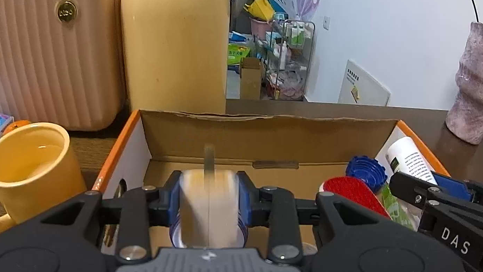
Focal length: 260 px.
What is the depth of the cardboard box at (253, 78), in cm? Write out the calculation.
Real span ≈ 16.8 cm
Edges: (240, 78), (262, 78)
Apparent span = 262 - 240 = 22 px
Distance = focal length · real span / apparent span = 260 · 16.8 / 22 = 198.5 cm
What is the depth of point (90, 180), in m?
0.271
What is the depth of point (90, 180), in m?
0.271
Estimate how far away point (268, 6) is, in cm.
228.7
